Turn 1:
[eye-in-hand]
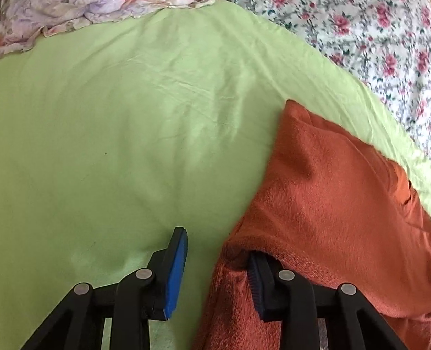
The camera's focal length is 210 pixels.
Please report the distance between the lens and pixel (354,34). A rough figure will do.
around 293 mm
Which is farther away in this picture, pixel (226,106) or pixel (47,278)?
pixel (226,106)
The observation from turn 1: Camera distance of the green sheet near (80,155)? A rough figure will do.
around 119 mm
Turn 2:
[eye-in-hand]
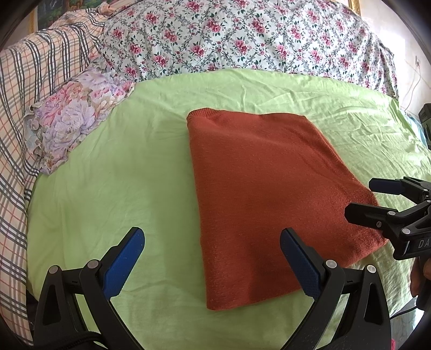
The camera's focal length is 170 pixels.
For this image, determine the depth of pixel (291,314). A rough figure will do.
around 118 mm
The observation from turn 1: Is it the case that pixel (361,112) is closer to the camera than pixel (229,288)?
no
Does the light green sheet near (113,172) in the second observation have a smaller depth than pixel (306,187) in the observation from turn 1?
no
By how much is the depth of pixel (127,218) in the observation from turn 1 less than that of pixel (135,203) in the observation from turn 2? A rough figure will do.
118 mm
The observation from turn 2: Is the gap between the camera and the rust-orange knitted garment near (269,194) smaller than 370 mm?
yes
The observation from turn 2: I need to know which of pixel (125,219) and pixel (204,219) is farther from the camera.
pixel (125,219)
